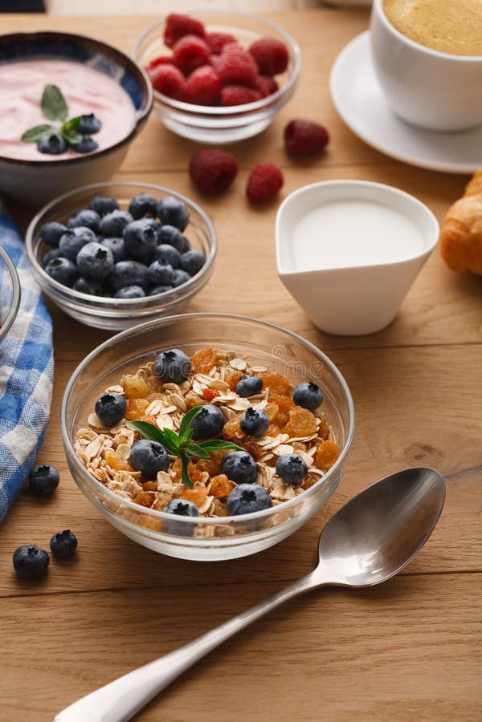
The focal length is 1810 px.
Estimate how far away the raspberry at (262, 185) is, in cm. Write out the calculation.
Endpoints: (264, 163), (264, 207)
Physical span: about 2.4 cm
Apparent span = 207 - 163 = 44 px
Distance from the camera = focal length * physical span / apparent span = 1810 * 2.4 / 44 = 98.7 cm
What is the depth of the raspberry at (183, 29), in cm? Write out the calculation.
Endpoints: (163, 32), (205, 31)
Physical span: about 2.4 cm
Apparent span = sqrt((205 - 163)^2 + (32 - 31)^2) = 42 px
Distance from the camera = focal length * physical span / apparent span = 1810 * 2.4 / 42 = 103.4 cm
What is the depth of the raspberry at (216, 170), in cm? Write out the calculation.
Endpoints: (213, 148), (213, 198)
Physical span: about 2.7 cm
Apparent span = 198 - 148 = 50 px
Distance from the camera = focal length * physical span / apparent span = 1810 * 2.7 / 50 = 97.7 cm
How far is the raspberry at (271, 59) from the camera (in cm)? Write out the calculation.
Endpoints: (248, 52), (288, 52)
Physical span: about 2.3 cm
Apparent span = 288 - 248 = 40 px
Distance from the camera = focal length * physical span / apparent span = 1810 * 2.3 / 40 = 104.1 cm
